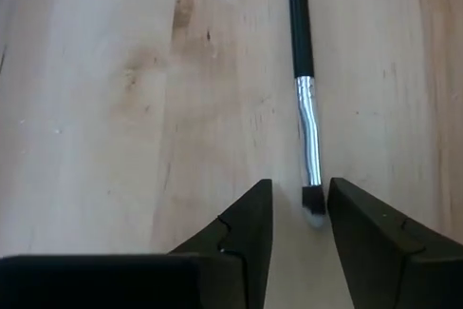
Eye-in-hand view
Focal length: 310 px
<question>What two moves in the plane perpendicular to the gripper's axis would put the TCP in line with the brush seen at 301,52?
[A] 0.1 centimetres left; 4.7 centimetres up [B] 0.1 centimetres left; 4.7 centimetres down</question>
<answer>[A]</answer>
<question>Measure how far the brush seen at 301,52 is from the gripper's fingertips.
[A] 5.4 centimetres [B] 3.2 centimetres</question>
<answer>[A]</answer>
